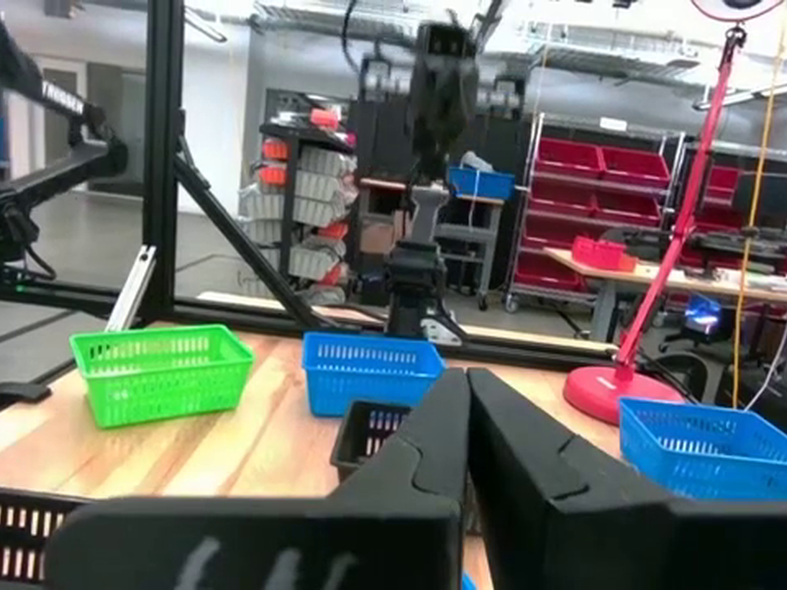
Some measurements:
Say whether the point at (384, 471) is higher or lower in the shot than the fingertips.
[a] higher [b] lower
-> b
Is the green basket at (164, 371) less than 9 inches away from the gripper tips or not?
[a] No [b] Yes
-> a
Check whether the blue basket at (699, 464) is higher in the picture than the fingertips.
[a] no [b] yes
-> a
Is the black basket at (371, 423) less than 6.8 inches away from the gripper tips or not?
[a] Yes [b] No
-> b
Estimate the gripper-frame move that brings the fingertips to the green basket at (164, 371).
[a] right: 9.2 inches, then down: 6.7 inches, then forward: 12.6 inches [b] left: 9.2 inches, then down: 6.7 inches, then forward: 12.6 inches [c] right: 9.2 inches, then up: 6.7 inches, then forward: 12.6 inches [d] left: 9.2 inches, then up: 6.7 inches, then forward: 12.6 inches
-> b
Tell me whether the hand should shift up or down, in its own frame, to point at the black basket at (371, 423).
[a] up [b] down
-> b
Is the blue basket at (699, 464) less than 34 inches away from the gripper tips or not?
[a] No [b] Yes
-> b
